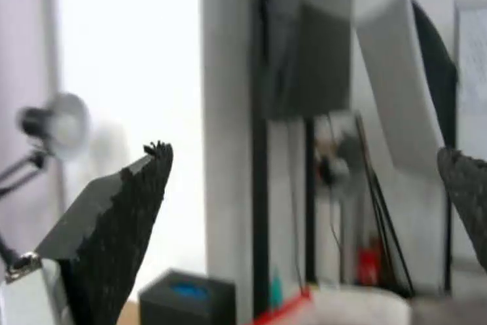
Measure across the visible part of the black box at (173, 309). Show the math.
Real span ≈ 22.8 cm
Edges: (139, 302), (236, 323)
Span in pixels = √((236 - 139)² + (323 - 302)²) = 99 px
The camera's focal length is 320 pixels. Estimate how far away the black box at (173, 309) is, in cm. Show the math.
Distance from the camera = focal length × real span / span in pixels = 320 × 22.8 / 99 = 73.7 cm
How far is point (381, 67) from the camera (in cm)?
157.7
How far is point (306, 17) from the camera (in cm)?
102.6
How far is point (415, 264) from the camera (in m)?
2.662
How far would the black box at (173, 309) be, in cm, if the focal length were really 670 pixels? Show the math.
Distance from the camera = focal length × real span / span in pixels = 670 × 22.8 / 99 = 154.3 cm
